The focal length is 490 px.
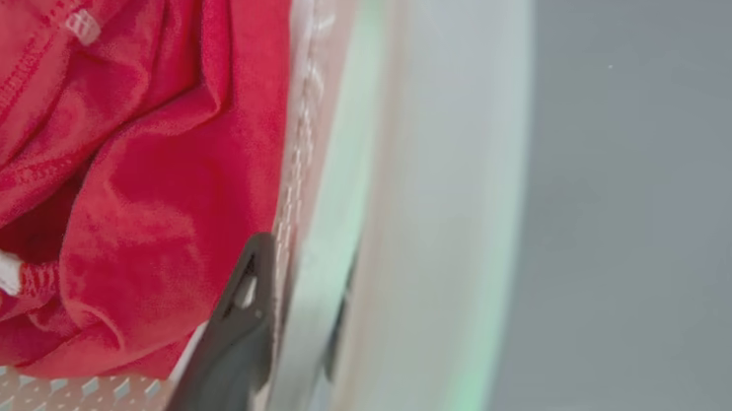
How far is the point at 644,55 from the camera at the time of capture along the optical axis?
8.52 inches

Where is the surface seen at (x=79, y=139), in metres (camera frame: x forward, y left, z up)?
(0.146, 0.092, 0.022)

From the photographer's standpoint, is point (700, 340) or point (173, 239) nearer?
point (173, 239)

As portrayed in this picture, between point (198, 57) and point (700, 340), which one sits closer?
point (198, 57)

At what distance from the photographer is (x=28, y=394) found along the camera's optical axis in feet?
0.563

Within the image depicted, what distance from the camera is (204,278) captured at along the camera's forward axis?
0.164m

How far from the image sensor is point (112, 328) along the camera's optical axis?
0.158 m

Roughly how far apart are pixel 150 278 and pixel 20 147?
2.36 inches

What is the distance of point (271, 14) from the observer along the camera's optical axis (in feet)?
0.540

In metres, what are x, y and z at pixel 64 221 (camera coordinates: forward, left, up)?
(0.163, 0.109, -0.006)

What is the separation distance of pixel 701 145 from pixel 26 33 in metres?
0.261

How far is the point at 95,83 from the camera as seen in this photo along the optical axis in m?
0.146

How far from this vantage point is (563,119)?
222mm

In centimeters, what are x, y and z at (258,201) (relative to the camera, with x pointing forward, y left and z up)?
(17.3, 3.9, 0.2)

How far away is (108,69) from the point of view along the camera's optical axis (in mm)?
148

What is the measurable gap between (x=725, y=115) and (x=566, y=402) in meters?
0.150

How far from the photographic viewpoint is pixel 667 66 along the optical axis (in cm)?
21.8

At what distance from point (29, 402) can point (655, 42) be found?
0.287 meters

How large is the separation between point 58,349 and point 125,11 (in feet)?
0.420

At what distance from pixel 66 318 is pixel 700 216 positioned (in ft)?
0.888

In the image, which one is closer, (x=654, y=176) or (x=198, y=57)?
(x=198, y=57)
